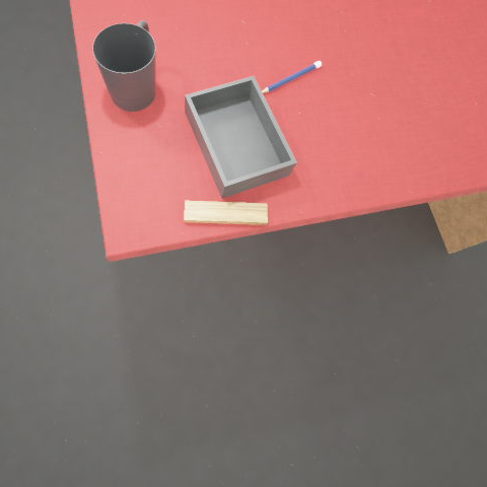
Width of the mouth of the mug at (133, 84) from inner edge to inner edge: 0.089 metres
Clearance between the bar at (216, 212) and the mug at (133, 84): 0.183 metres
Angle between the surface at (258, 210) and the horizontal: 0°
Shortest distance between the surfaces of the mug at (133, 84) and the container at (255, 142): 0.054 metres
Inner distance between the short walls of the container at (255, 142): 0.155 metres
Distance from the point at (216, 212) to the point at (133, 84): 0.229 metres
